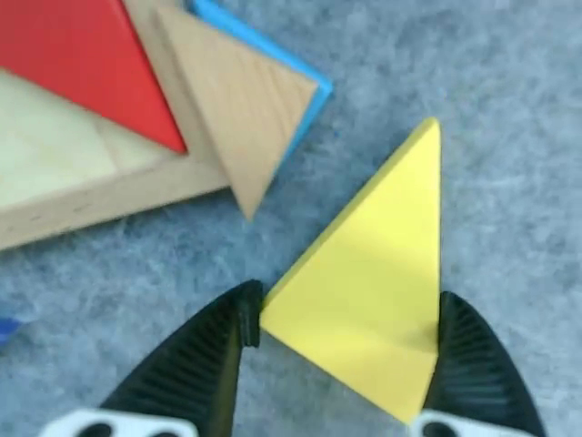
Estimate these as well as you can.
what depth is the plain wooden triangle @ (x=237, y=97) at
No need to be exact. 9 cm or so.
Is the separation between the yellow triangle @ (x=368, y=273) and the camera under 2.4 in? Nope
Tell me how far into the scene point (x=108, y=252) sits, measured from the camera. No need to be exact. That's 12 cm.
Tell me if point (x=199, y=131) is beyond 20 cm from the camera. Nope
